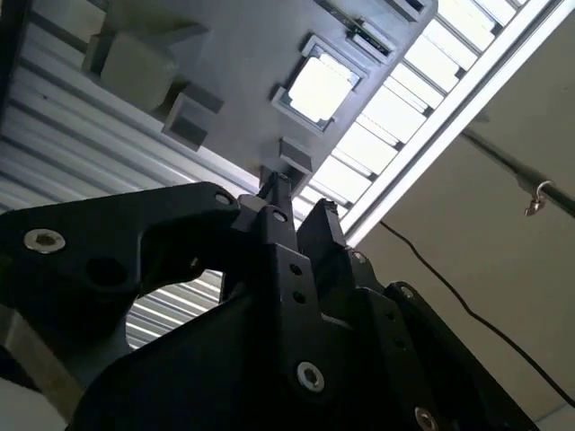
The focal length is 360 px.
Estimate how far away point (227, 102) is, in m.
0.312
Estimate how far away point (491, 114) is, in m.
1.151
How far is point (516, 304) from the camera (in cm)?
158.3
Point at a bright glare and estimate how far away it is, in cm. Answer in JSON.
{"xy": [322, 85], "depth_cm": 29.1}
